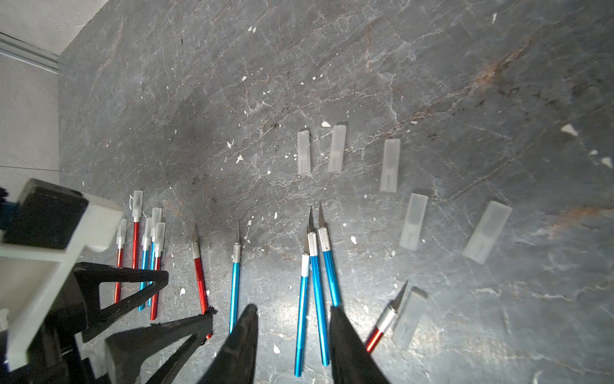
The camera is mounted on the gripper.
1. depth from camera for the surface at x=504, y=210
14 cm
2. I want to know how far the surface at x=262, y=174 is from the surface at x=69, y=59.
65 cm
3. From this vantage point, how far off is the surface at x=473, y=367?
16 cm
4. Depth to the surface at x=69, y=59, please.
52 cm
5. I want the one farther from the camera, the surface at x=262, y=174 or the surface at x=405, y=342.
the surface at x=262, y=174
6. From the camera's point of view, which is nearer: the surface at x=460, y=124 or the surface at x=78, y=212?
the surface at x=78, y=212
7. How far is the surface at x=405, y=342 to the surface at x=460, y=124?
16 cm
